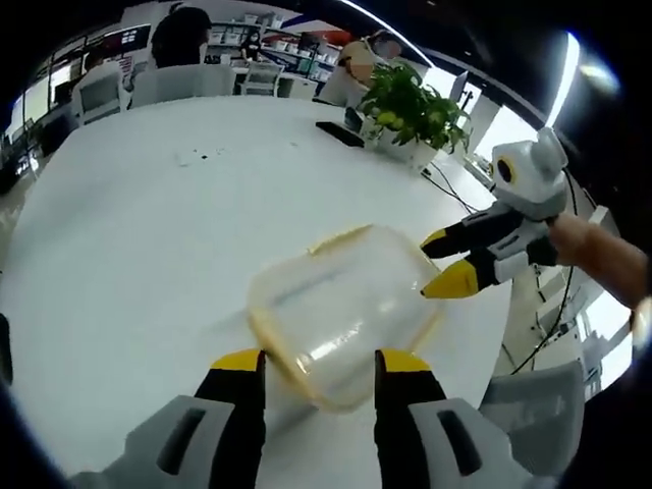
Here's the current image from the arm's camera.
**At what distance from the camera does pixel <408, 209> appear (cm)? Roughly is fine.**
Approximately 43 centimeters.

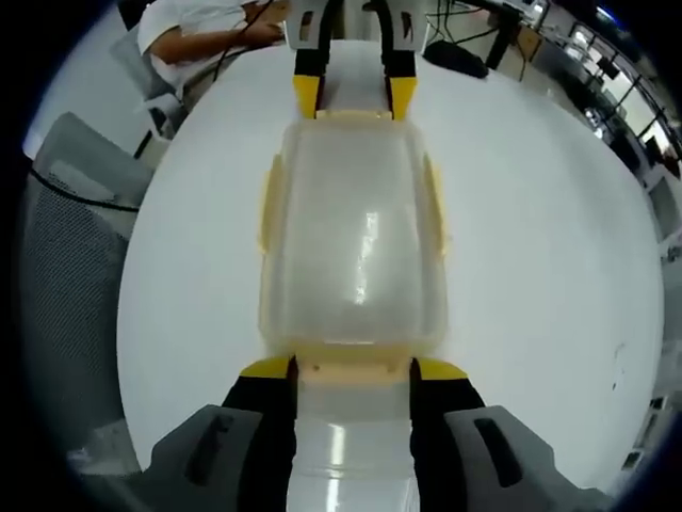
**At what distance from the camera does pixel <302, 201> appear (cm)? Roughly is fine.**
Approximately 15 centimeters.

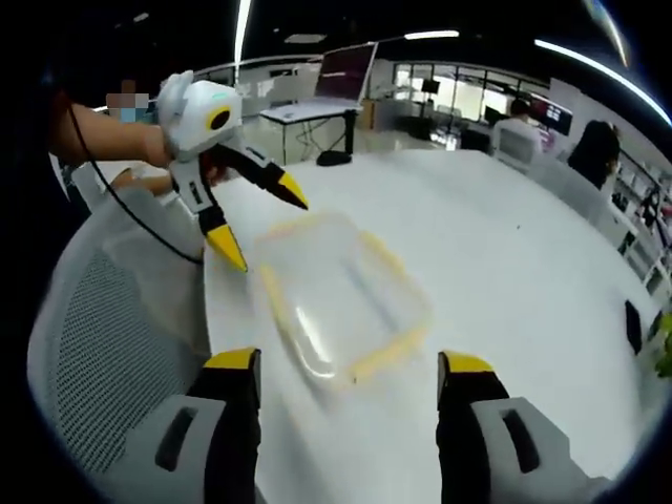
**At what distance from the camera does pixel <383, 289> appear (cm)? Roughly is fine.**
Approximately 26 centimeters.

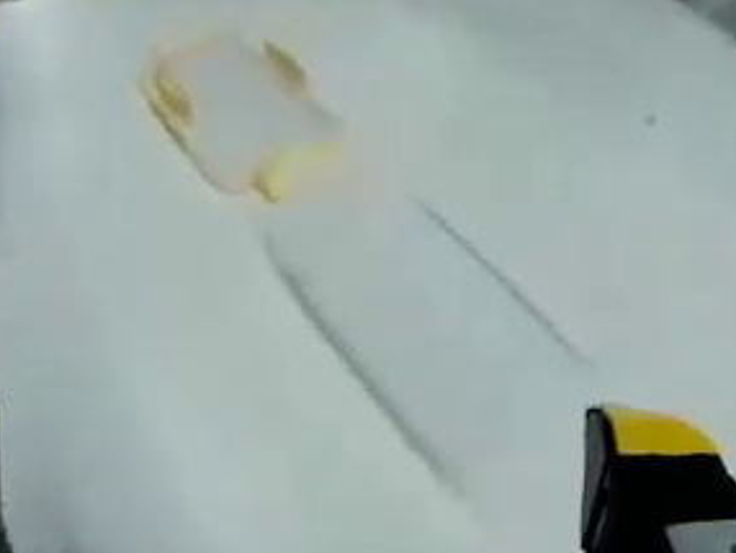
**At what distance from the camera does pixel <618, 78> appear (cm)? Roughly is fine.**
Approximately 53 centimeters.

